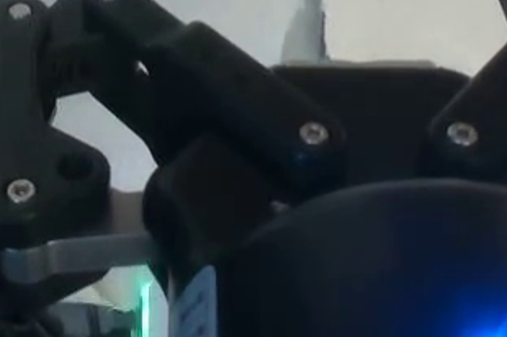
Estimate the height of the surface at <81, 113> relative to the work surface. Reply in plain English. It's 0.0 in up.
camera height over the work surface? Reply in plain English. The camera is at 16.1 in.
